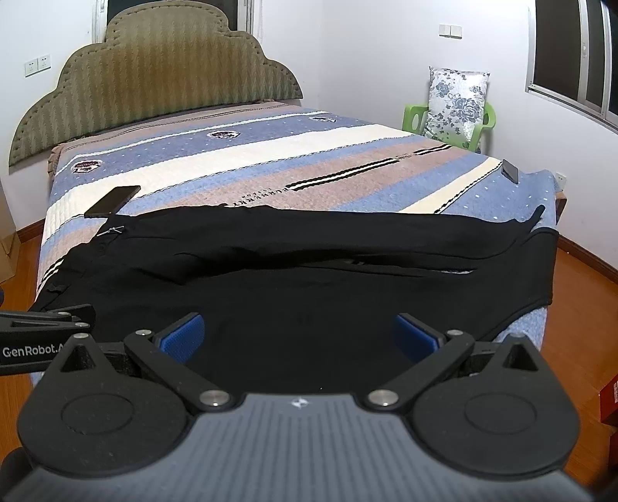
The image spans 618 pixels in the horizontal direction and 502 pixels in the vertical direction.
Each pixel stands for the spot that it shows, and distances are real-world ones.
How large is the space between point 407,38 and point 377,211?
1.868 metres

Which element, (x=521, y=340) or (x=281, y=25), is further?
(x=281, y=25)

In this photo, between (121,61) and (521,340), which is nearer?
(521,340)

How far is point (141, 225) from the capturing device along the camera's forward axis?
41.1 cm

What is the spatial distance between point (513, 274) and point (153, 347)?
394 millimetres

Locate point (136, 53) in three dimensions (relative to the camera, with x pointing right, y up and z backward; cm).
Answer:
(-95.7, 113.0, -119.6)

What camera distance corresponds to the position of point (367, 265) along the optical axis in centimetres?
36.1

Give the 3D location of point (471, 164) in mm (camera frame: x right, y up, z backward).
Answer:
(593, 283, -837)

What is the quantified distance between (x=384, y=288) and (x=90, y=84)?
1786mm

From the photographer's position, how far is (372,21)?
166.7 cm

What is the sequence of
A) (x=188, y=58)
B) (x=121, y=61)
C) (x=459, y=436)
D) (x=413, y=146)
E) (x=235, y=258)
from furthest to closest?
(x=188, y=58), (x=121, y=61), (x=413, y=146), (x=235, y=258), (x=459, y=436)

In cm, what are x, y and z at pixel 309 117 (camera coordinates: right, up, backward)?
(5.3, 66.5, -138.2)

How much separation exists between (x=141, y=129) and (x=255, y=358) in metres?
1.393

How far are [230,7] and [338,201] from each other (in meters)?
1.902

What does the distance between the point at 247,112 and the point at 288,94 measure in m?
0.749

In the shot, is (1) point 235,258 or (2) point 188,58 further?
(2) point 188,58

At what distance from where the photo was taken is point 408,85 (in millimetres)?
1726

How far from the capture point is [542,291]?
22.5 centimetres

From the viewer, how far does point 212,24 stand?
139.7 centimetres

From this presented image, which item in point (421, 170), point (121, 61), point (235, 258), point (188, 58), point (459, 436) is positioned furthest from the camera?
point (188, 58)

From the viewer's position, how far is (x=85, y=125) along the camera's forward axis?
3.974ft

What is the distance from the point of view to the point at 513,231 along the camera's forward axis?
1.446 ft

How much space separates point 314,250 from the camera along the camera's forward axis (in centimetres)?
35.1
